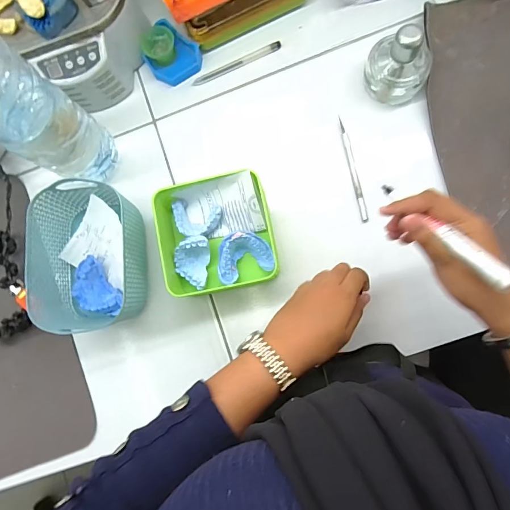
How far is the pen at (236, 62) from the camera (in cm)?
50.8
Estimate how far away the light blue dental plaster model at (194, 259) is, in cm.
45.7
